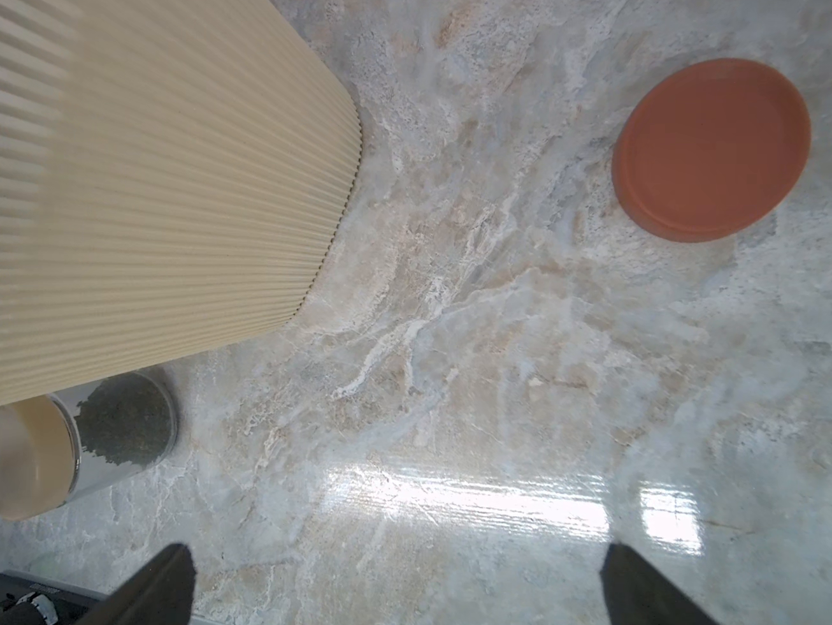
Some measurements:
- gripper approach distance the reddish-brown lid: 0.171 meters
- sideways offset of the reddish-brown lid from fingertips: right by 0.156 meters
